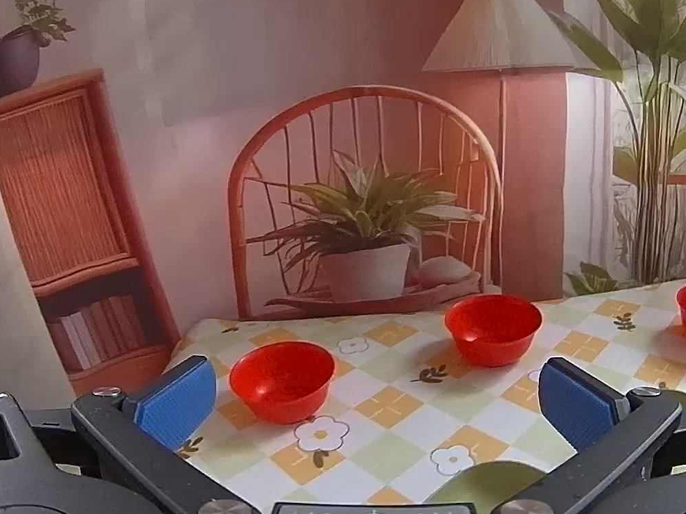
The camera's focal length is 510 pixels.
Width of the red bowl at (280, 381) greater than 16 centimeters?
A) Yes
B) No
B) No

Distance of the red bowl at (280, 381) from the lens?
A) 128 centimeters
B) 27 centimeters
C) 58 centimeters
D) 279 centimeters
C) 58 centimeters

